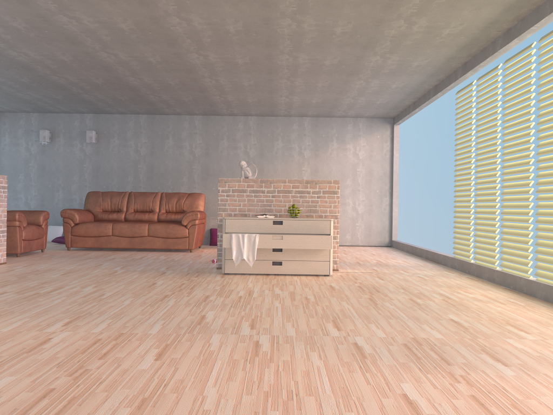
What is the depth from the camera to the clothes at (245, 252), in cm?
490.5
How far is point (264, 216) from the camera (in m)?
5.257
